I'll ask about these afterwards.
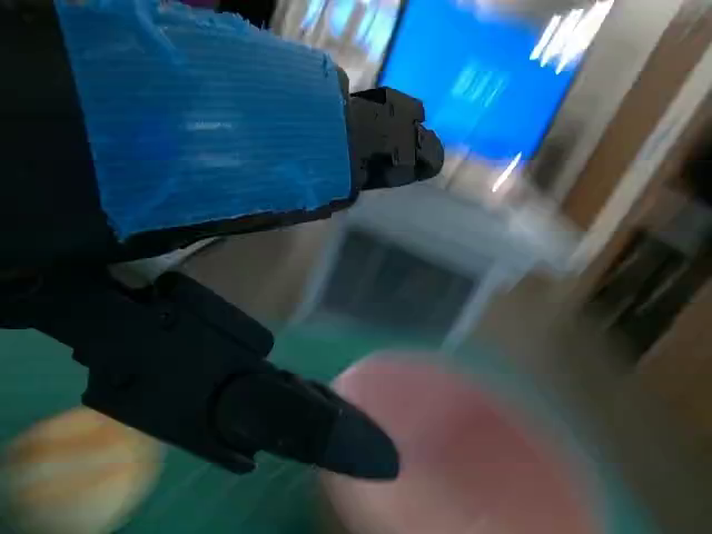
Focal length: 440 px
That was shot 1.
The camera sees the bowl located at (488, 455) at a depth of 0.37 m.
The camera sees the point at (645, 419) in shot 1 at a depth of 2.22 m.
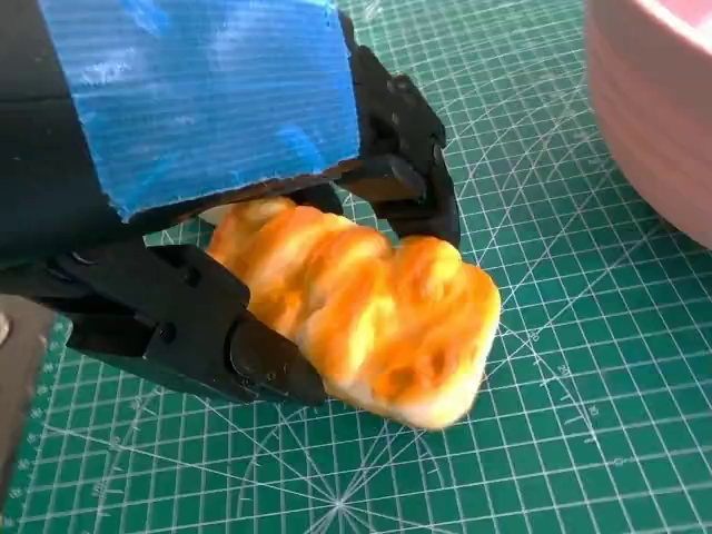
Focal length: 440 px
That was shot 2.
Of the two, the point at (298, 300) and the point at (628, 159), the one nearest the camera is the point at (298, 300).
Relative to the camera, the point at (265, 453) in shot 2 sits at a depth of 0.16 m.
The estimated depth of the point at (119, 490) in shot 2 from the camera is 0.16 m.
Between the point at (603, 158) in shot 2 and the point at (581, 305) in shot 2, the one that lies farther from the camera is the point at (603, 158) in shot 2.
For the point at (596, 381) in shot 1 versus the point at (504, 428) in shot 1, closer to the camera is the point at (504, 428) in shot 1.
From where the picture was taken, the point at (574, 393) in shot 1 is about 2.20 m away.
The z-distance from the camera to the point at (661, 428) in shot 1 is 2.20 m.
